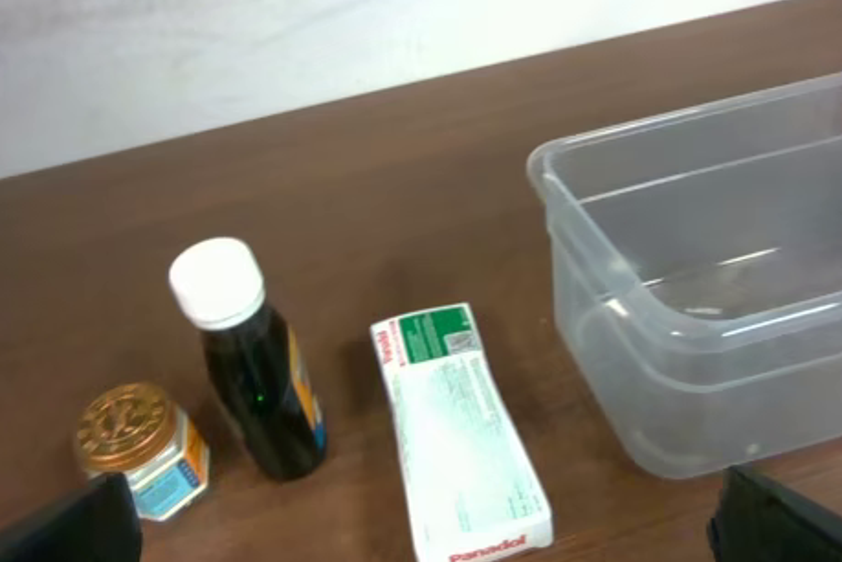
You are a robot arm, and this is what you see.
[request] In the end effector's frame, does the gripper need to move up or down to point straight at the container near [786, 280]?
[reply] Shift down.
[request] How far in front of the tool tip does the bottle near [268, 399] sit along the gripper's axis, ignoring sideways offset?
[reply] 12.2 cm along the approach axis.
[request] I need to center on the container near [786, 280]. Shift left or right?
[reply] right
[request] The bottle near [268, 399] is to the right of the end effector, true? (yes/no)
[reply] no
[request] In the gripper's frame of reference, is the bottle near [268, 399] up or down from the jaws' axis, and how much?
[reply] Move 7.0 cm down.
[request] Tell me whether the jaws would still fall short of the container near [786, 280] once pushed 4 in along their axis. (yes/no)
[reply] yes
